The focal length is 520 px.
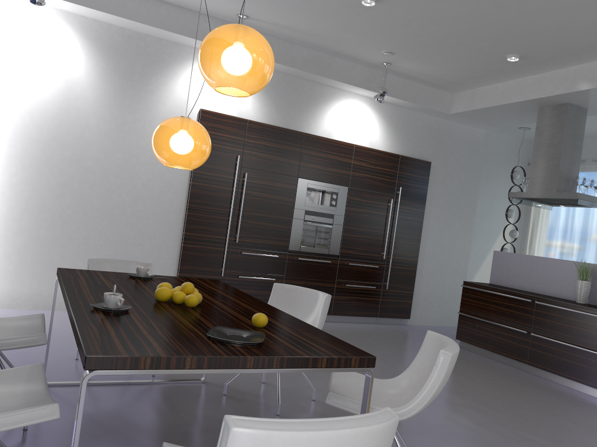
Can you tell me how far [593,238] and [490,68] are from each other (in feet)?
13.8

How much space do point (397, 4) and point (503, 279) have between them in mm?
3752

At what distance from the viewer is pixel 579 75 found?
5.80 meters

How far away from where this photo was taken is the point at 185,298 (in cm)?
265

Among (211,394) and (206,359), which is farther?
(211,394)

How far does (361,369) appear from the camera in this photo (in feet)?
6.90

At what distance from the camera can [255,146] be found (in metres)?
6.49

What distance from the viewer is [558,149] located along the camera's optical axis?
20.7 ft

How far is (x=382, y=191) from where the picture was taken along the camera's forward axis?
742 centimetres

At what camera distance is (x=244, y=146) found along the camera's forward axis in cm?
642

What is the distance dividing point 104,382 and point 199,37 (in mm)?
3939

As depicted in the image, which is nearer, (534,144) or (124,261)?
(124,261)

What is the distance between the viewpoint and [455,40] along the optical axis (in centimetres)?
561

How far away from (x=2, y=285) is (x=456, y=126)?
6.52 meters

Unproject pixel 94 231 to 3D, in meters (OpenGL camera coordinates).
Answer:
(-2.26, -0.09, -5.74)

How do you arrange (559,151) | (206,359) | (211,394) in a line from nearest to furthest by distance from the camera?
(206,359) → (211,394) → (559,151)

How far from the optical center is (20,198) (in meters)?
5.39

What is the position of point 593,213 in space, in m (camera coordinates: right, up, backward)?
(5.05, 0.17, -8.86)

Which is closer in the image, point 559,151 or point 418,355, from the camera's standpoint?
point 418,355

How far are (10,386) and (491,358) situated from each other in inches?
216

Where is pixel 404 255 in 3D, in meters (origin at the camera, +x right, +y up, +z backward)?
(1.57, -0.47, -7.67)

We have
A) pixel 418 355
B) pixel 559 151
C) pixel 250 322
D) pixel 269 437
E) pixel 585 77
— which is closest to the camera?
pixel 269 437

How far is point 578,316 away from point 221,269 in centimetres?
398
